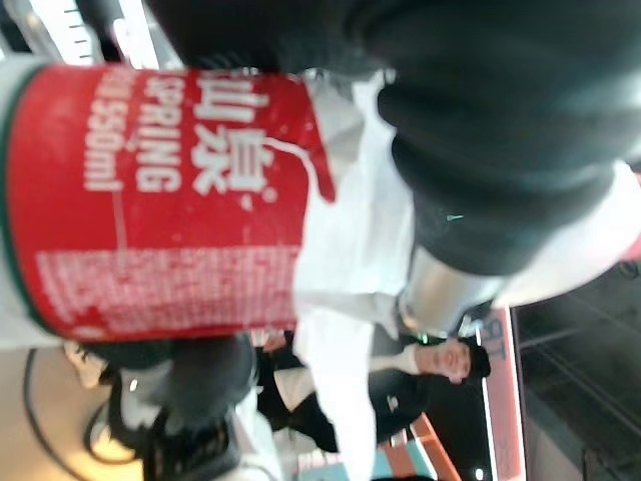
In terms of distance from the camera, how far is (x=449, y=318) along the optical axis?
85 mm

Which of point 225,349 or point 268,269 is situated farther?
point 225,349

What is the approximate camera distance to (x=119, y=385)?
0.569ft

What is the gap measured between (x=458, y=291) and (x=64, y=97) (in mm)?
95

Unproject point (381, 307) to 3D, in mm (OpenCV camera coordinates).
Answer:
(16, 14, 93)

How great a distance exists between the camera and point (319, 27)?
0.061 m

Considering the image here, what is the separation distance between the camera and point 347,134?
0.072 meters

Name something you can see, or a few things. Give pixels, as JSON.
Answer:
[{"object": "red label", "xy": [170, 201]}]

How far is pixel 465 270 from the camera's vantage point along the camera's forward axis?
0.238 feet

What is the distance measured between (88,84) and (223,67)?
30 millimetres

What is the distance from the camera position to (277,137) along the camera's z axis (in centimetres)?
7.1

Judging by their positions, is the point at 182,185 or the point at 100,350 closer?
the point at 182,185

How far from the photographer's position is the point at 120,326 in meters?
0.080

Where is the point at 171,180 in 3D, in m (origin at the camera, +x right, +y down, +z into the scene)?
(-0.033, -0.016, 0.066)

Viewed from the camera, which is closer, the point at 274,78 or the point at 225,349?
the point at 274,78

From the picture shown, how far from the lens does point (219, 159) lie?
2.70 inches

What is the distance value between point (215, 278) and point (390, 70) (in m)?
0.057

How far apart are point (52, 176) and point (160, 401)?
0.119 meters
